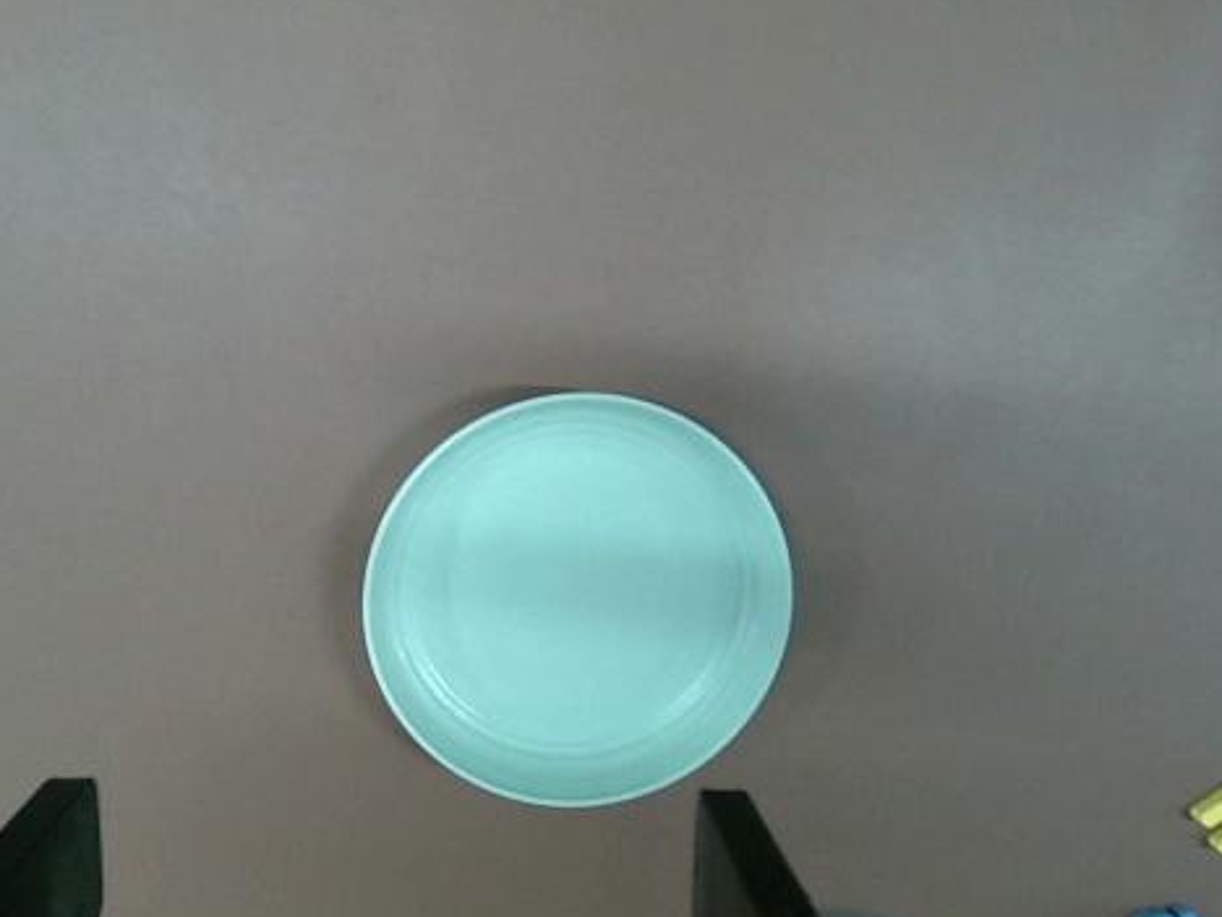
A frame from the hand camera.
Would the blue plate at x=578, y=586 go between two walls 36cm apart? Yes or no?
Yes.
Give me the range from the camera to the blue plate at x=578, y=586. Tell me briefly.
From the viewpoint of this photo, the blue plate at x=578, y=586 is 49.0cm away.
